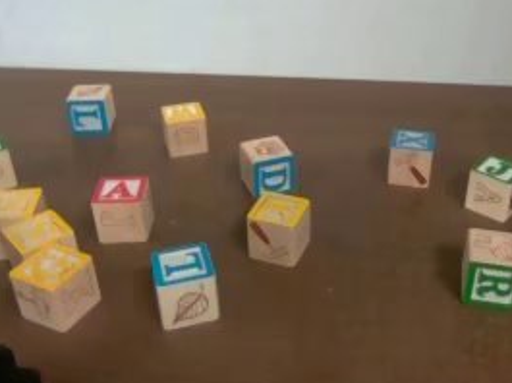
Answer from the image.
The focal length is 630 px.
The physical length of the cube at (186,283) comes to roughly 4.2 cm.
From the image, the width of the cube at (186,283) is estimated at 2.9 cm.
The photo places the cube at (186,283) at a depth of 32.1 cm.
